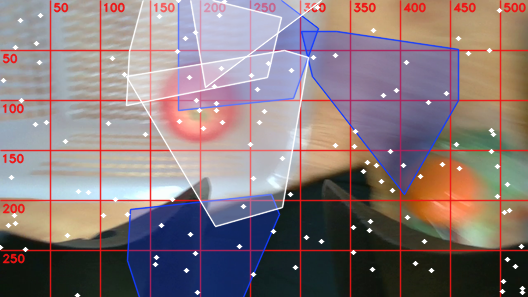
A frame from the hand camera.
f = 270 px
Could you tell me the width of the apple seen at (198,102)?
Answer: 7.2 centimetres
